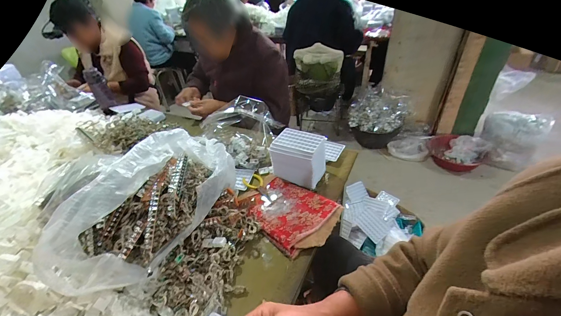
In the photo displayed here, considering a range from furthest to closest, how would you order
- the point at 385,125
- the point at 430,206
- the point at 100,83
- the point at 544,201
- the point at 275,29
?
the point at 275,29, the point at 385,125, the point at 430,206, the point at 100,83, the point at 544,201

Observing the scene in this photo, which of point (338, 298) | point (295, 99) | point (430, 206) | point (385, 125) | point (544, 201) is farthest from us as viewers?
point (295, 99)

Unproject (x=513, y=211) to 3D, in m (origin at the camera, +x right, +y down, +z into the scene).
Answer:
(0.199, 0.046, 0.211)

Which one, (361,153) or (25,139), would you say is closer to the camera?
(25,139)

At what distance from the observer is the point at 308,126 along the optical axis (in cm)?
230.9

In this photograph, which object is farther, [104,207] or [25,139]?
[25,139]

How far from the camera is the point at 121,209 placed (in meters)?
0.498

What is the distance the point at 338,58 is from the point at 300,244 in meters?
1.352

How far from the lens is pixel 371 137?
1784 millimetres

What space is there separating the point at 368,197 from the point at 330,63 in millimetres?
938

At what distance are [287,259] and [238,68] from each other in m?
0.784

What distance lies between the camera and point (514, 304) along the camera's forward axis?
0.474 ft

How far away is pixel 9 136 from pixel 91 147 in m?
0.206

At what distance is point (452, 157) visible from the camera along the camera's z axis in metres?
1.590

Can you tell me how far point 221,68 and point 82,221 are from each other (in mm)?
847

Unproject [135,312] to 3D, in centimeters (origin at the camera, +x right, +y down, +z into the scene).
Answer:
(-25.6, 27.1, 43.7)

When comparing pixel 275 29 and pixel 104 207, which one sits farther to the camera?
pixel 275 29

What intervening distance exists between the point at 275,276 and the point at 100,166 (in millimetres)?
408

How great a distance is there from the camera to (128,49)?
138.7 centimetres

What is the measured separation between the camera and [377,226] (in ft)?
3.306

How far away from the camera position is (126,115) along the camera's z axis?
1.106 meters

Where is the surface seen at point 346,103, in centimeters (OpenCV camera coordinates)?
(57.1, -47.0, 213.7)

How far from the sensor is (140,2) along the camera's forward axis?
2153 millimetres
